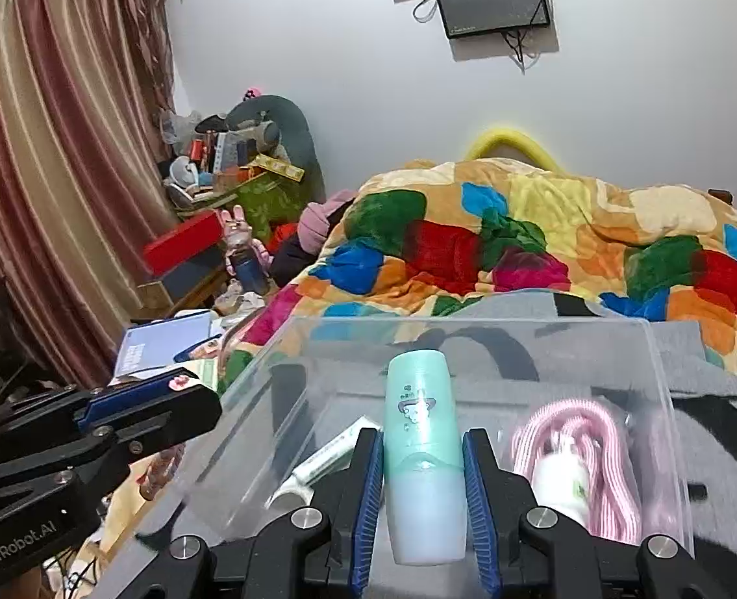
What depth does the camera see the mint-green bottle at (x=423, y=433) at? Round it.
About 11cm from the camera.

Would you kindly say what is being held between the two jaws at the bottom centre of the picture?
It is a mint-green and whitish bottle with a small drawing of a face on it.

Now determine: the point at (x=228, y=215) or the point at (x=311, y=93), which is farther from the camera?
It's the point at (x=311, y=93).

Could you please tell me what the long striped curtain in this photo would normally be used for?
A curtain is normally used to cover a window for privacy and to block out light.

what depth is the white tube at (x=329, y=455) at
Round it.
It's 25cm away.

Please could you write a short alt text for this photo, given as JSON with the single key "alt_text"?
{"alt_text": "A black gripper holds a pale green bottle over a clear plastic box in a bedroom with a colourful patchwork-patterned blanket."}

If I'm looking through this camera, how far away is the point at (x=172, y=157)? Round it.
The camera is 189cm from the point at (x=172, y=157).

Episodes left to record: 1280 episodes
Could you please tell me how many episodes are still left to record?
There are 1280 episodes left to record.

